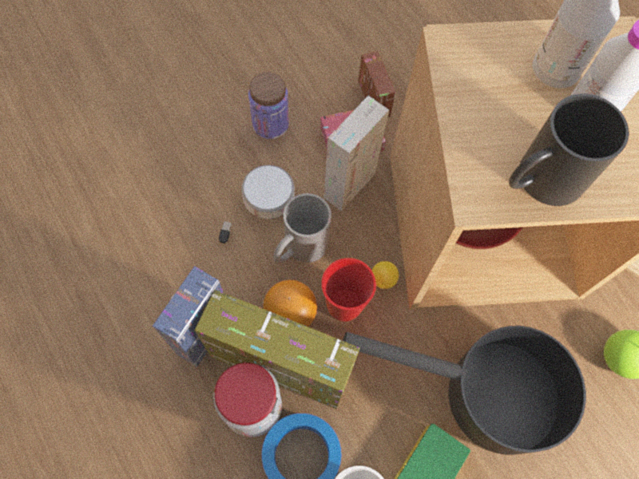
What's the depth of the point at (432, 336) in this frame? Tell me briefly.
Depth: 1003 mm.
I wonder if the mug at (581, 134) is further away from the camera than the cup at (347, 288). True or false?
False.
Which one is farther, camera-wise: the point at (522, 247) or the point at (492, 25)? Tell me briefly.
The point at (522, 247).
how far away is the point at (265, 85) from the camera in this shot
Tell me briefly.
Approximately 1032 mm.
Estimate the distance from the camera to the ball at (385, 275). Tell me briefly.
It's roughly 994 mm from the lens.
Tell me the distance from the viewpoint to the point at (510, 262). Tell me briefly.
1040 mm or so.
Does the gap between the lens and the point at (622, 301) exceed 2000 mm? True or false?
False.
